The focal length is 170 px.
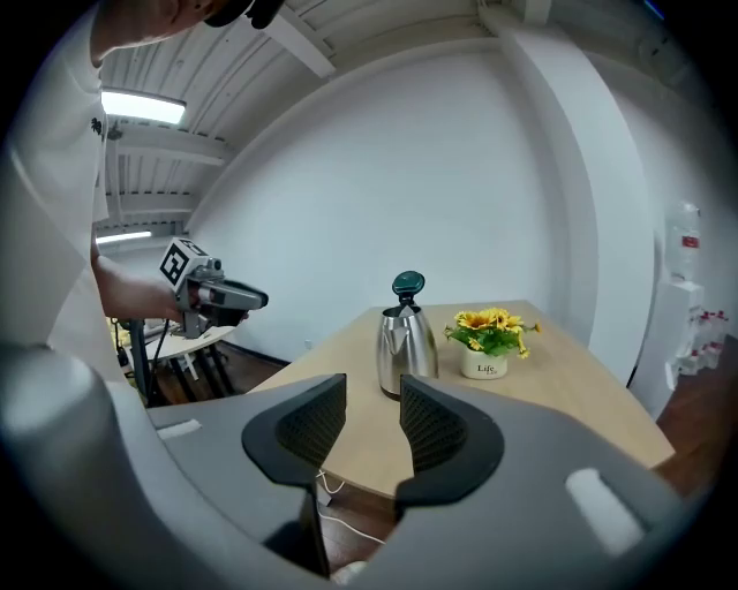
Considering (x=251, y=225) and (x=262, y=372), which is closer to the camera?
(x=251, y=225)

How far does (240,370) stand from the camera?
1918 mm

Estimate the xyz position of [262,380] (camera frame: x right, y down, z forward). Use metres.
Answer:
(-1.236, 1.017, 1.679)

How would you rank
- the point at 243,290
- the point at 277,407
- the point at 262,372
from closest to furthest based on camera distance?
the point at 277,407 < the point at 243,290 < the point at 262,372

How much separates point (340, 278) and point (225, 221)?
210.3cm

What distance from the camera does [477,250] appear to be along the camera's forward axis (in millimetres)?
903

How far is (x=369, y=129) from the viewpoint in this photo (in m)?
0.969

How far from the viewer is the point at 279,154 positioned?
4.331 feet

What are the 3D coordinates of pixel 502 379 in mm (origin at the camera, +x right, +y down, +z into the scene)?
(329, 220, 348)

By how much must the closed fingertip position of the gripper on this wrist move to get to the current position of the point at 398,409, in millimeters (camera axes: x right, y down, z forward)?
(69, 209, 236)

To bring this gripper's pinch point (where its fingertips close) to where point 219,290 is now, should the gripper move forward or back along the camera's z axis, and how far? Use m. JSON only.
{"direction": "forward", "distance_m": 0.119}

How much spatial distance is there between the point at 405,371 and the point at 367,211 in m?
1.060

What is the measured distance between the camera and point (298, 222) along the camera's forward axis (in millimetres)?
1382

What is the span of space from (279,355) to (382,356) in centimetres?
204.0

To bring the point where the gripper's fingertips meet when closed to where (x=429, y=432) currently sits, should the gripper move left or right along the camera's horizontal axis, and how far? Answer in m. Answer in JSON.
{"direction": "right", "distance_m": 0.039}

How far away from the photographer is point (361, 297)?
4.219 feet

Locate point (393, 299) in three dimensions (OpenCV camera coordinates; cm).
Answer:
(16.0, 4.8, 118.6)

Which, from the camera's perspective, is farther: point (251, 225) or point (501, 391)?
point (251, 225)

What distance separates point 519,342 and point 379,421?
0.358 m

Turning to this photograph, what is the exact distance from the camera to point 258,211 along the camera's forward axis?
1.572m

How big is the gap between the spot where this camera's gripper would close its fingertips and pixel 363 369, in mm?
459

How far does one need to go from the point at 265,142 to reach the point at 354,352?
2257mm

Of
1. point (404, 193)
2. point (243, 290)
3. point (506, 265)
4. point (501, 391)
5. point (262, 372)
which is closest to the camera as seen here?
point (243, 290)

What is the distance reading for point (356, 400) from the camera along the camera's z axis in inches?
15.39

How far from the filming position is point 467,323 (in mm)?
397

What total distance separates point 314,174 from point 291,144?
50.1 cm

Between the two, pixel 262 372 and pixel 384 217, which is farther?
pixel 262 372
